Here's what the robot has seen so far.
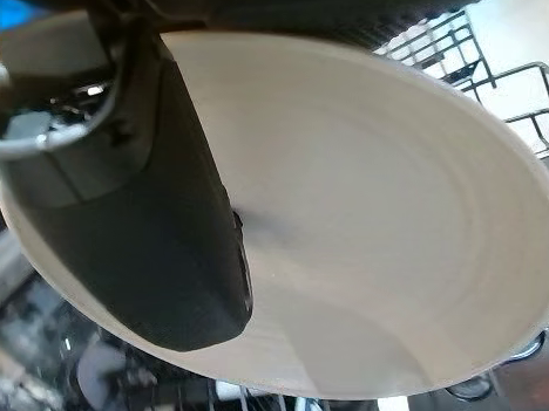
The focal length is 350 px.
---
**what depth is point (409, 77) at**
About 7.8 cm.

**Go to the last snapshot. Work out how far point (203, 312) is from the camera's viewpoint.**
About 7.9 cm.

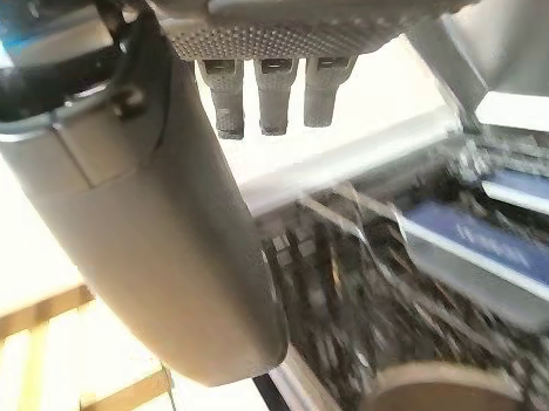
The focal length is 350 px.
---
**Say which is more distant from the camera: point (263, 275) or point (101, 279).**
Point (263, 275).

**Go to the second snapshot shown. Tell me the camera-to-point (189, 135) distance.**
About 5.9 cm.

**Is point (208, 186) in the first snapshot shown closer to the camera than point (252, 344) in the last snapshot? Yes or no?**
Yes.

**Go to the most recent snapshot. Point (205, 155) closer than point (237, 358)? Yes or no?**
Yes.

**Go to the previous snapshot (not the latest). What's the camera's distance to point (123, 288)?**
About 6.6 cm.

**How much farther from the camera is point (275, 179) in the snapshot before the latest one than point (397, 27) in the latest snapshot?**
6.3 cm.

